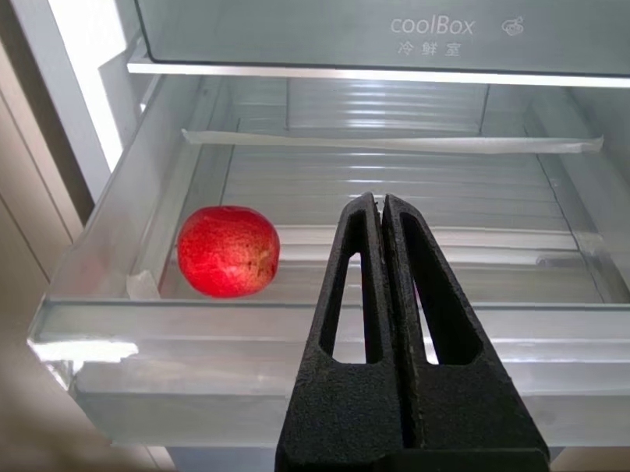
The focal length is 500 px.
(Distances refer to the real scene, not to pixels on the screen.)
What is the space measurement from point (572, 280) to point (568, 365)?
217 mm

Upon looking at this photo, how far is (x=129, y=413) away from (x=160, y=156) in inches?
9.58

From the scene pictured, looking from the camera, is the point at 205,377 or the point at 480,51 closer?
the point at 205,377

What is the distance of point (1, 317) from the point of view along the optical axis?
69.6cm

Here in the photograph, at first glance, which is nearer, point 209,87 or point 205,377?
point 205,377

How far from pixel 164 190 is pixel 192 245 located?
0.297ft

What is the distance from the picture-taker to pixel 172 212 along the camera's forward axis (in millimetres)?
486

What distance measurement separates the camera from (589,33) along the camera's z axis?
435 millimetres

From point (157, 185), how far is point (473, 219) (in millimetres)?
319

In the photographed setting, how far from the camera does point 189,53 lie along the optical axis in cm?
43.7

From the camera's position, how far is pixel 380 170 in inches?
22.14

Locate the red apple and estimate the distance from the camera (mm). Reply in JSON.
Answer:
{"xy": [228, 251], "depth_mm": 433}

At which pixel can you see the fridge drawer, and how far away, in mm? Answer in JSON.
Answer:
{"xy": [253, 350], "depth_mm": 306}

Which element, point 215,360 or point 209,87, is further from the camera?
point 209,87

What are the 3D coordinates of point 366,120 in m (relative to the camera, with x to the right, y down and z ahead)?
(0.060, -0.136, 0.586)

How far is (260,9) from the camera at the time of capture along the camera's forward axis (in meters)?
0.41

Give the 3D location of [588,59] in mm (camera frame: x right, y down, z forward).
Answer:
(253, -164, 451)

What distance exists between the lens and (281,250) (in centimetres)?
48.9

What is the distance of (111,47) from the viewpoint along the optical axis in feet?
1.42
